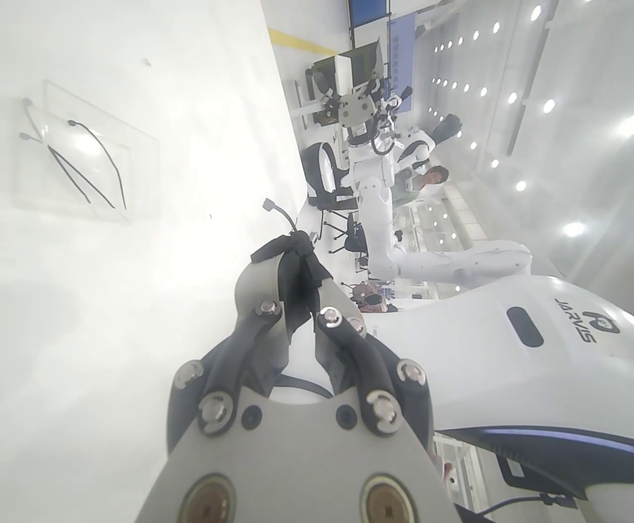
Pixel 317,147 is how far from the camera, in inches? Around 93.9 inches.
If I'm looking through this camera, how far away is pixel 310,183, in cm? Around 260.1 centimeters.
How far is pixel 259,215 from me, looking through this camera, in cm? Around 53.0 centimeters.
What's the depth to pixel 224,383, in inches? Around 2.6 inches.
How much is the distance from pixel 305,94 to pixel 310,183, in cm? Around 116.5 centimeters.
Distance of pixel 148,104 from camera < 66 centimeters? Yes.
